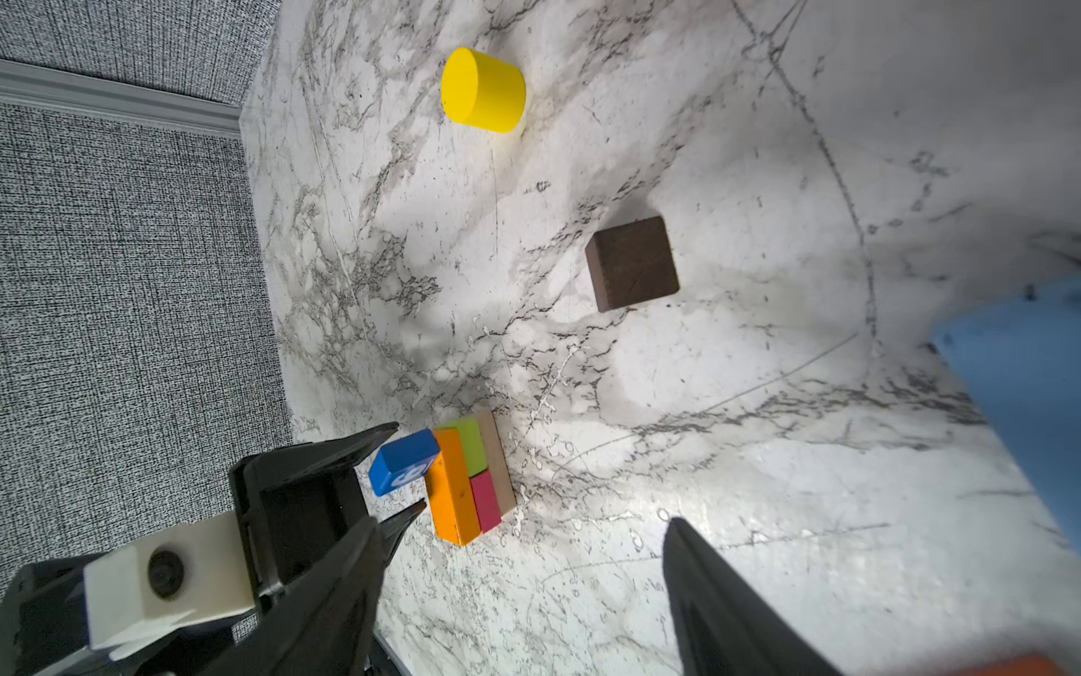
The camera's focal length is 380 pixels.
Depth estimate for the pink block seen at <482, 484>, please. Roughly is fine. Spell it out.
Two hundred twenty-four millimetres.
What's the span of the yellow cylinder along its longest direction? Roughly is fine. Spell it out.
Forty-one millimetres.
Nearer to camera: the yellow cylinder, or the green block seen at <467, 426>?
The yellow cylinder.
